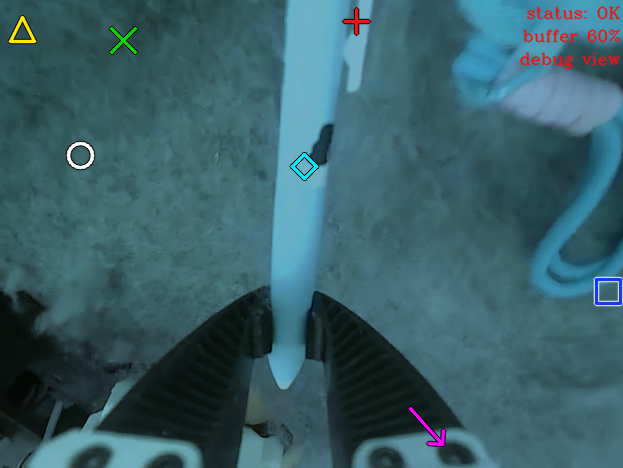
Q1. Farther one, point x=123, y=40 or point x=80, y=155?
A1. point x=80, y=155

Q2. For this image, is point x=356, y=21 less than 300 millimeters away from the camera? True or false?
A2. True

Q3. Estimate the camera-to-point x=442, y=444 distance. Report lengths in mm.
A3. 76

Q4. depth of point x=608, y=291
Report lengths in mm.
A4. 181

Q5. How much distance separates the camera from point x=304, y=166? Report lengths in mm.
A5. 97

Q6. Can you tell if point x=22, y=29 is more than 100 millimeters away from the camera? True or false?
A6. True

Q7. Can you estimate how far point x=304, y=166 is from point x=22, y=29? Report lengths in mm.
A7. 113

